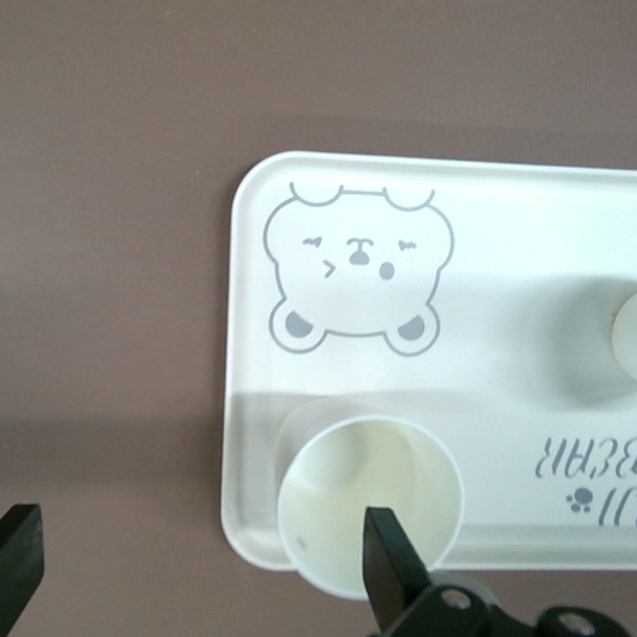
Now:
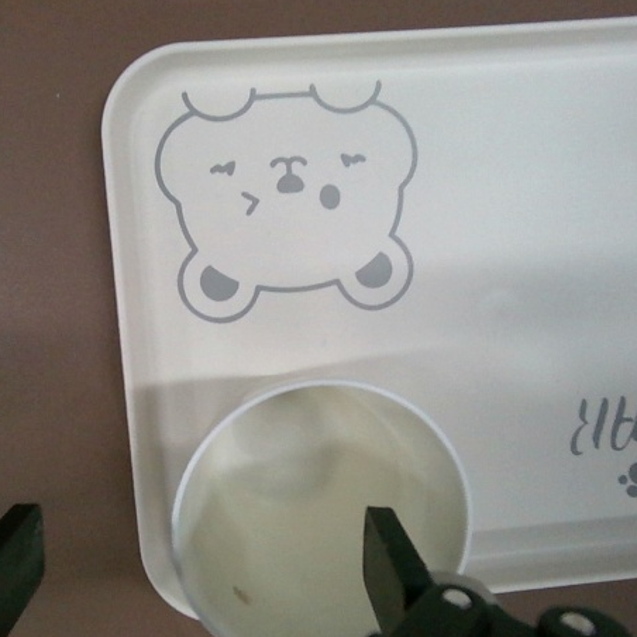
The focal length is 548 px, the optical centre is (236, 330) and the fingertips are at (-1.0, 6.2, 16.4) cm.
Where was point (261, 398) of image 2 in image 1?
[319, 412]
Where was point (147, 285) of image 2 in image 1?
[247, 319]
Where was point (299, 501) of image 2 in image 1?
[338, 488]
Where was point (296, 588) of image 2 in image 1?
[336, 543]
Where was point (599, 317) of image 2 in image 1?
[568, 380]
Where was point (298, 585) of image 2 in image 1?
[337, 542]
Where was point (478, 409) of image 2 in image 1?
[473, 436]
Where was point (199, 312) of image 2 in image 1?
[281, 343]
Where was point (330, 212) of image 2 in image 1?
[385, 282]
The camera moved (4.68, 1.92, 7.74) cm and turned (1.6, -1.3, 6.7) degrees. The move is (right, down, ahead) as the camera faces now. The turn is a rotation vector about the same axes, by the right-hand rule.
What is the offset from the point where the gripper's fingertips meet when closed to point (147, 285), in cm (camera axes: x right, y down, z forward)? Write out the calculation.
In image 1: (247, 319)
Lens distortion: small
Corrected for the turn = (247, 319) rotated by (-1.6, 1.3, -6.7) degrees = (259, 332)
Parallax in x = 259 - 147 = 112 px
Pixels from centre = 259 - 236 = 23 px
Depth = (focal length · move right - pixels from centre · move ahead) / parallax = (548 · 4.68 - 23 · 7.74) / 112 = (2564.64 - 178.02) / 112 = 2386.62 / 112 = 21.3 cm
Right of the camera = (x - centre x) · depth / focal length = (147 - 236) · 21.3 / 548 = -3.5 cm
Down from the camera = (y - centre y) · depth / focal length = (285 - 330) · 21.3 / 548 = -1.7 cm
Offset = (right, down, depth) - fingertips = (-3.5, -1.7, 21.3) - (-1.0, 6.2, 16.4) = (-2.5, -7.9, 4.9) cm
Between the fingers? no
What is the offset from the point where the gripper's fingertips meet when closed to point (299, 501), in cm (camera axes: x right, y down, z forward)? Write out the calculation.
In image 1: (338, 488)
Lens distortion: small
Corrected for the turn = (338, 488) rotated by (-1.6, 1.3, -6.7) degrees = (371, 492)
Parallax in x = 371 - 299 = 72 px
Pixels from centre = 371 - 236 = 135 px
Depth = (focal length · move right - pixels from centre · move ahead) / parallax = (548 · 4.68 - 135 · 7.74) / 72 = (2564.64 - 1044.9) / 72 = 1519.74 / 72 = 21.1 cm
Right of the camera = (x - centre x) · depth / focal length = (299 - 236) · 21.1 / 548 = 2.4 cm
Down from the camera = (y - centre y) · depth / focal length = (501 - 330) · 21.1 / 548 = 6.6 cm
Offset = (right, down, depth) - fingertips = (2.4, 6.6, 21.1) - (-1.0, 6.2, 16.4) = (3.4, 0.4, 4.7) cm
Between the fingers? no
